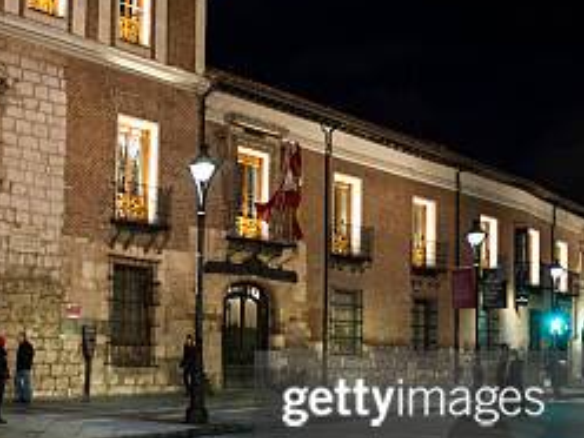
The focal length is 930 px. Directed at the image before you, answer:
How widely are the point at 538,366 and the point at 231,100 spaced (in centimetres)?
2010

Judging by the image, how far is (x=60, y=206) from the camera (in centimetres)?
2016

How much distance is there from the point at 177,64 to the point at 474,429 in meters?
11.4

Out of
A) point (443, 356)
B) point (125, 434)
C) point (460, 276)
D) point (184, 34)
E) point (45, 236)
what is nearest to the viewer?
point (125, 434)

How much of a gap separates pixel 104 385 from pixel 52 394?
1.57m

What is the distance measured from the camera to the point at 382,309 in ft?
101

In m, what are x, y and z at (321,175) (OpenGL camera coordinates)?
(0.84, 1.32, -28.92)

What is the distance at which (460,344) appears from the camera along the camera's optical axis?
34470mm

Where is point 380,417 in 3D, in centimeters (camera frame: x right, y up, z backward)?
(193, -445, -2116)

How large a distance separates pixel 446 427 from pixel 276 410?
12.7 ft

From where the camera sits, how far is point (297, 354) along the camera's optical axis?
88.1ft

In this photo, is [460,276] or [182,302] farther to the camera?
[460,276]

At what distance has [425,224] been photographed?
34.3 metres

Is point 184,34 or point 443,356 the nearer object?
point 184,34

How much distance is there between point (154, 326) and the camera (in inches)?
886

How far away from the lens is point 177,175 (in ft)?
77.0

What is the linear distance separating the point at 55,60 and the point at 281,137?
8.44 metres

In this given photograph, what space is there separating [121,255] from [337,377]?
9352 millimetres

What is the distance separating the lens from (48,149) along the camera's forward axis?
65.7 feet

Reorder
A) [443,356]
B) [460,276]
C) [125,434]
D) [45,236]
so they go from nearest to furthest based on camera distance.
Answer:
1. [125,434]
2. [45,236]
3. [460,276]
4. [443,356]

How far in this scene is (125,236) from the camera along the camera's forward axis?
2168 centimetres

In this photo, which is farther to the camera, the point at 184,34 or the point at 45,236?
the point at 184,34

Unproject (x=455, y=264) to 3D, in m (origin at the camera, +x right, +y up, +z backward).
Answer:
(5.76, -1.68, -34.90)
